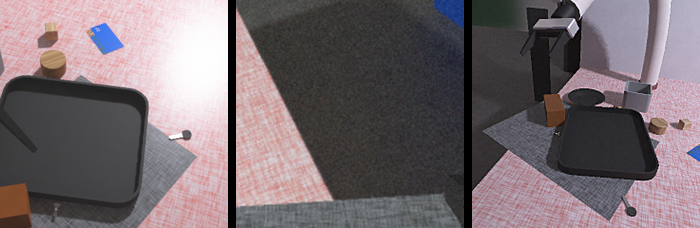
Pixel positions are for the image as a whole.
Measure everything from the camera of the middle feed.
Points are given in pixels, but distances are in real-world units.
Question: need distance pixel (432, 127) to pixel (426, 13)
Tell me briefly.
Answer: 0.74 metres or so.

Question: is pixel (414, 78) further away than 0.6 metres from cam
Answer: Yes

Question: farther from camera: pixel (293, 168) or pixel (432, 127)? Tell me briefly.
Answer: Pixel (432, 127), by depth.

